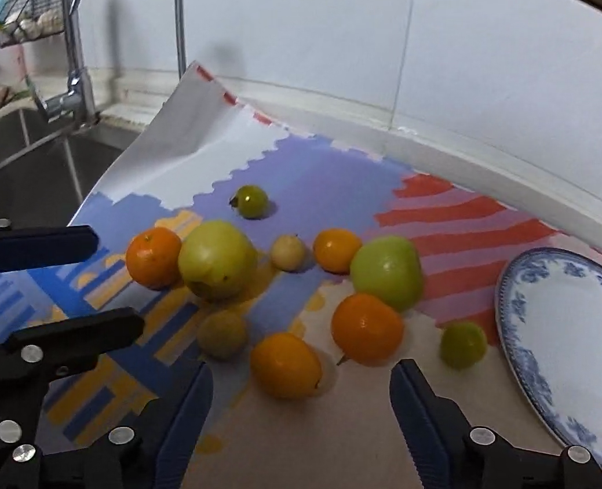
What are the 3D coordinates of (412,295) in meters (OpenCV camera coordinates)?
(0.066, 0.030, 0.203)

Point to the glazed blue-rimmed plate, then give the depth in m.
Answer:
(586, 357), 0.197 m

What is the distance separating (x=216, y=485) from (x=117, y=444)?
9.9 centimetres

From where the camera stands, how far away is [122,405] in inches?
6.42

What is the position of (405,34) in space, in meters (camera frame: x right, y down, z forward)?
(0.105, -0.215, 0.308)

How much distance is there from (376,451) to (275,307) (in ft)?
0.36

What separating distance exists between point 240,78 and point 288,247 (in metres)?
0.31

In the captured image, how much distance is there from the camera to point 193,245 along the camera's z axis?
0.681ft

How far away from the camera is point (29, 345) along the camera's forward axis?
0.09 m

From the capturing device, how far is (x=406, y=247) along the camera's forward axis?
0.21m

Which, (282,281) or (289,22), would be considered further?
(289,22)

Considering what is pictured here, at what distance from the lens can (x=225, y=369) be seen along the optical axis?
0.19 meters

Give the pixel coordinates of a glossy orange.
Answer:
(286, 364)

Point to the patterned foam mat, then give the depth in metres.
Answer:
(325, 479), 0.144 metres

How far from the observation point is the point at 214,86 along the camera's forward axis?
38.5 cm

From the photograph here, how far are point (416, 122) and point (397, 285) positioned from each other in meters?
0.23

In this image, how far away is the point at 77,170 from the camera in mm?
426

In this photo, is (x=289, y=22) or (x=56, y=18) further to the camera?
(x=56, y=18)

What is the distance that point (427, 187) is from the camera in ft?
1.17

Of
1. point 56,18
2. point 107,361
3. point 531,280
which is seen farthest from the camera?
point 56,18
